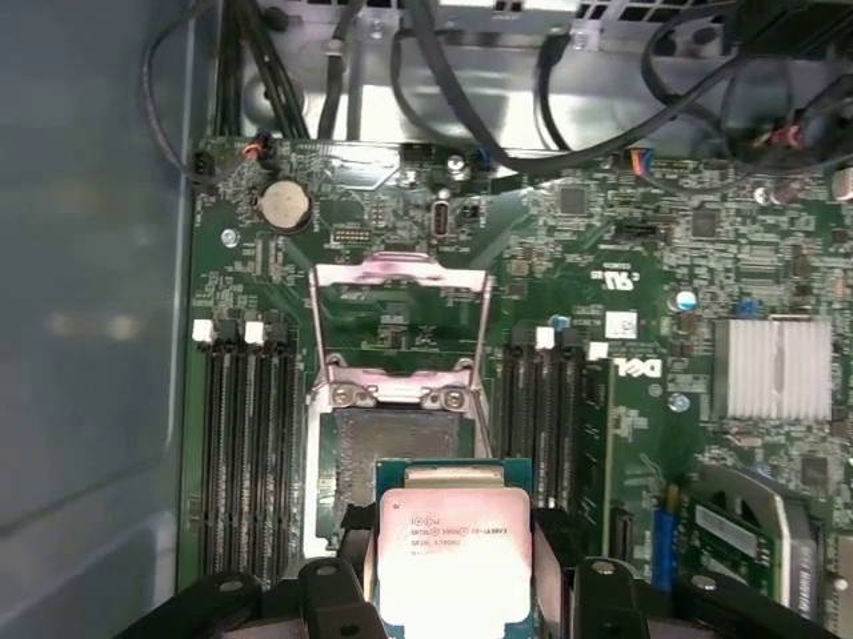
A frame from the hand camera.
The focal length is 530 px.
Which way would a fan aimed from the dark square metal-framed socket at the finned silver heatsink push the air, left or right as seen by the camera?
right
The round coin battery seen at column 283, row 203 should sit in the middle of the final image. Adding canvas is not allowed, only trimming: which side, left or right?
right
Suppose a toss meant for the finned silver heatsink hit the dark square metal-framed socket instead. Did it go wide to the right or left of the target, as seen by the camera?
left
